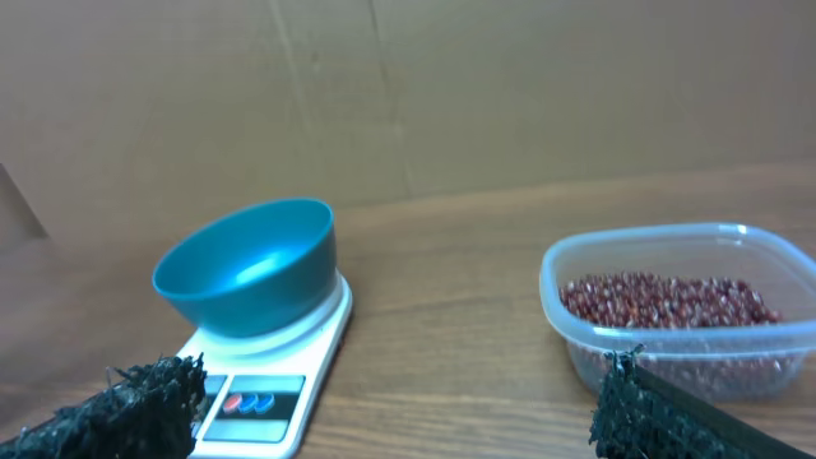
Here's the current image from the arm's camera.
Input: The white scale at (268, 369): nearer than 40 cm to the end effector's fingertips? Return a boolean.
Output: True
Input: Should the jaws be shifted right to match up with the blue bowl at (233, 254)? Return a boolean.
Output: False
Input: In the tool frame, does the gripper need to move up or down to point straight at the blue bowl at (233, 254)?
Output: Down.
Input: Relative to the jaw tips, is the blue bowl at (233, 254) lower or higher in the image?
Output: Higher.
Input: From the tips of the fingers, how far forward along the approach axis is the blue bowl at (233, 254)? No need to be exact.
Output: 32 cm.
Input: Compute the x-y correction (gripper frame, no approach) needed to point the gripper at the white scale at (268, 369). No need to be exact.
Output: Left by 11 cm; down by 18 cm.
